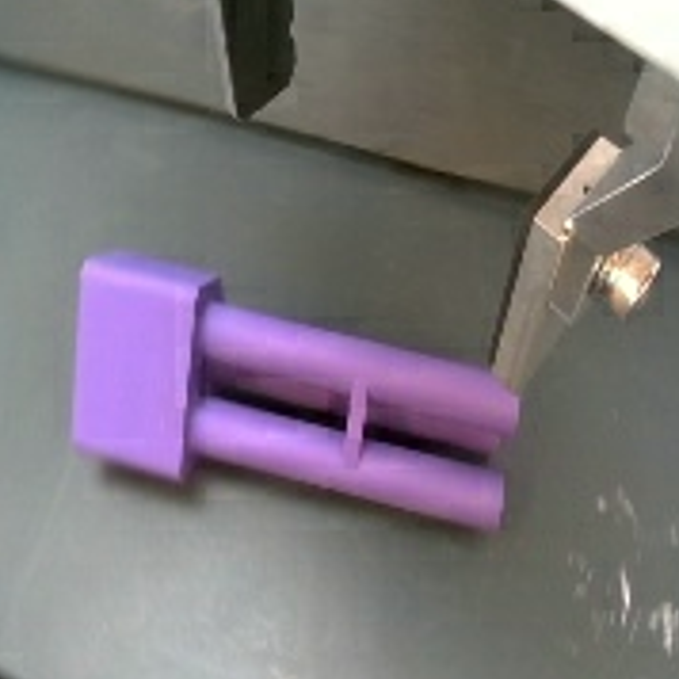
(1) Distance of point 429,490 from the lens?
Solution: Around 20.4 centimeters.
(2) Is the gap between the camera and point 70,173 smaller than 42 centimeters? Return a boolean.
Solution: True
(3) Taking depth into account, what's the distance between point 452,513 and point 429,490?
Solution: Around 1.0 centimeters.
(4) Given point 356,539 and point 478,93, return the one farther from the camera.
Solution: Point 478,93.
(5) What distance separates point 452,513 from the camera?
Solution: Around 20.5 centimeters.
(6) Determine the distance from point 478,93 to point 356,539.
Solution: Around 16.2 centimeters.
